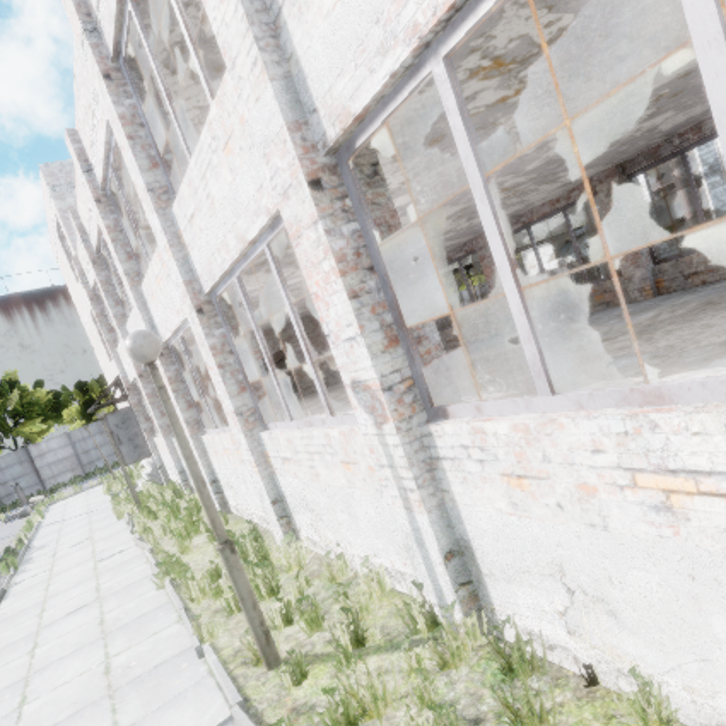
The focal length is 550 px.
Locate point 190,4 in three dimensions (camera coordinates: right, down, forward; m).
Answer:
(-2.43, -4.99, 8.07)

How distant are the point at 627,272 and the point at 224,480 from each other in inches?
422

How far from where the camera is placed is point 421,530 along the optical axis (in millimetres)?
4496

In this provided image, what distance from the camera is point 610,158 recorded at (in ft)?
38.6

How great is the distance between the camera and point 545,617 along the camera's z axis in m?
3.79

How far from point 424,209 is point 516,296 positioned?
22.3 feet

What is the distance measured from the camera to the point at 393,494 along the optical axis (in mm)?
4701

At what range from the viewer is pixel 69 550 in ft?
48.0

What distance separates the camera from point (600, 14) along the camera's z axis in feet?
14.7

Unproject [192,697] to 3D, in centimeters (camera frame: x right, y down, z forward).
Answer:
(-164, 322, 498)

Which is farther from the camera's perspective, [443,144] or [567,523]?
[443,144]

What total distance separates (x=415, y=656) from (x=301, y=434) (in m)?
3.09

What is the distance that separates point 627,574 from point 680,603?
11.6 inches

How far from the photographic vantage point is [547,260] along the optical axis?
3994cm

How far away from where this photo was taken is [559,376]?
7.97m

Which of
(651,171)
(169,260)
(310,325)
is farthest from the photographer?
(651,171)

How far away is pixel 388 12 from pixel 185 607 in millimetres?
7406

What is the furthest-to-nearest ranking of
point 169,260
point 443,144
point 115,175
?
1. point 115,175
2. point 169,260
3. point 443,144

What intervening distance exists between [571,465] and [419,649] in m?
2.23

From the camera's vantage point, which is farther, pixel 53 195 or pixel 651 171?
pixel 651 171

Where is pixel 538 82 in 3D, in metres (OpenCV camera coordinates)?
(1.68, -2.65, 5.50)

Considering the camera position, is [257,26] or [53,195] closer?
[257,26]

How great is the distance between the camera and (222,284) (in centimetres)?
767
